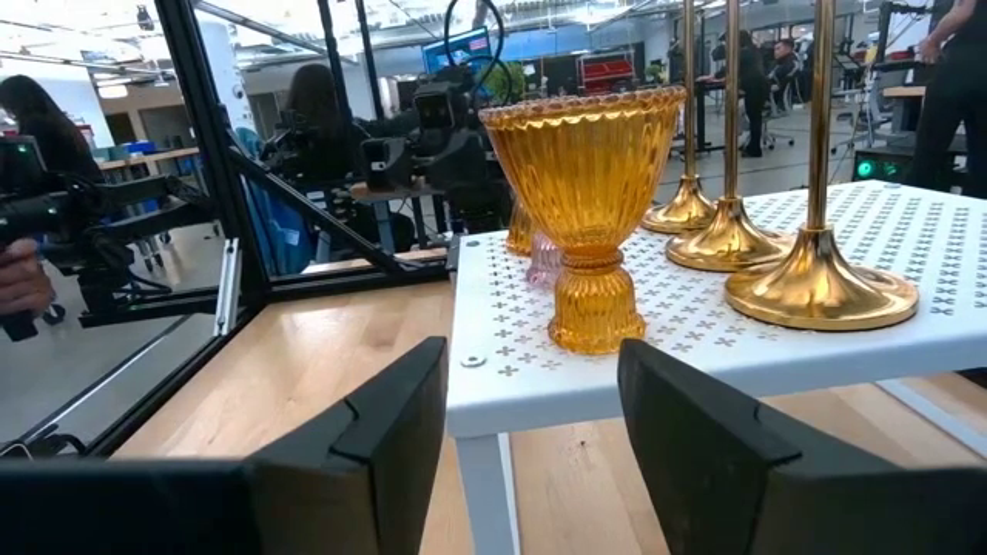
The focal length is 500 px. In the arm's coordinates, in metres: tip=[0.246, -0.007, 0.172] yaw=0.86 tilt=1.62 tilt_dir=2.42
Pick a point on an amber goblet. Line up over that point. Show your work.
Amber goblet: pixel (588, 201)
Spot straight below the gripper: below the picture
Offset right in the picture ≈ 0.025 m
Offset up in the picture ≈ 0.069 m
Picture right, in the arm's axes = (cos(yaw), sin(yaw)) = (cos(0.86), sin(0.86)) = (0.652, 0.758)
Picture up, in the arm's axes = (-sin(yaw), cos(yaw)) = (-0.758, 0.652)
Move = offset right * picture right + offset up * picture up = 0.025 * (0.652, 0.758) + 0.069 * (-0.758, 0.652) = (-0.036, 0.064) m
Target = tip + move = (0.246, -0.007) + (-0.036, 0.064) = (0.210, 0.057) m
Length of the move = sqrt((-0.036)^2 + 0.064^2) = 0.073 m
Lined up before moving (within 0.02 m)? 0.073 >= 0.02, so no
